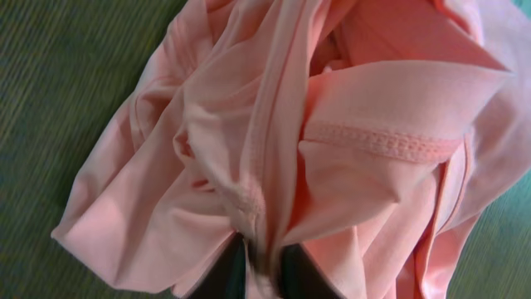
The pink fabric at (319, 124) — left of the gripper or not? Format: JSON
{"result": false}

